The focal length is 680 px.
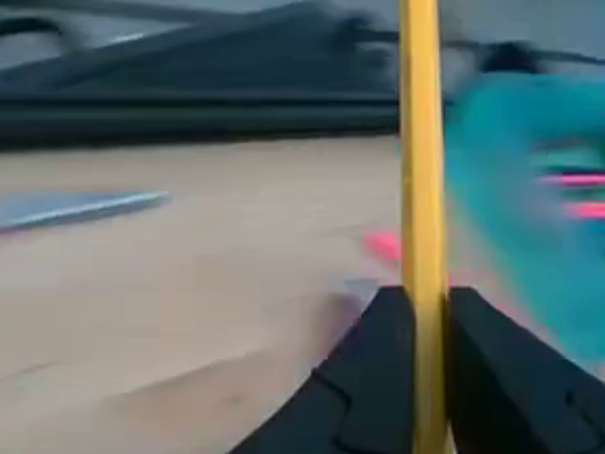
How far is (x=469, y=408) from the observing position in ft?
0.279

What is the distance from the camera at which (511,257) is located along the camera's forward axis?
0.401m

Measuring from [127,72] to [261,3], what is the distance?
144.6 centimetres

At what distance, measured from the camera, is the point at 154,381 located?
0.852ft

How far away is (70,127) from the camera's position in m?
0.299

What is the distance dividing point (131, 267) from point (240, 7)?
74.57 inches

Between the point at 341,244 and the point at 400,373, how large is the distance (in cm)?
27.9

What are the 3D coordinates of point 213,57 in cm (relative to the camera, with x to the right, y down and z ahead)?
(-11.2, -21.7, 87.8)

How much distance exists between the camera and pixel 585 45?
3354 mm

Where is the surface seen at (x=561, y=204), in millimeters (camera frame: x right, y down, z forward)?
(145, -12, 367)

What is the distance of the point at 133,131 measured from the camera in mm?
319

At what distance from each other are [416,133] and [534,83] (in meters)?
0.370

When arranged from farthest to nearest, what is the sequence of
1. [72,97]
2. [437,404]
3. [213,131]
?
1. [213,131]
2. [72,97]
3. [437,404]

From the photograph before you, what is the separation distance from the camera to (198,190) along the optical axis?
1.082 ft

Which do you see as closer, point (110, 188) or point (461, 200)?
point (110, 188)

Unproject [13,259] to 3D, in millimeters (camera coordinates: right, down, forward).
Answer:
(-106, 12, 263)

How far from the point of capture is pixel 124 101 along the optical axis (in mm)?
316

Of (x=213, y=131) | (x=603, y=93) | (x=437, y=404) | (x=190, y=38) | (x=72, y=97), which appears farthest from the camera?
(x=190, y=38)

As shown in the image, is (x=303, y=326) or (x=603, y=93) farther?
(x=603, y=93)

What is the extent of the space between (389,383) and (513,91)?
406 millimetres

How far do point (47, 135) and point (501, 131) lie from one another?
243mm

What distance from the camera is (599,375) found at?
0.393 meters

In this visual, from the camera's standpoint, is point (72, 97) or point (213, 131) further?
point (213, 131)
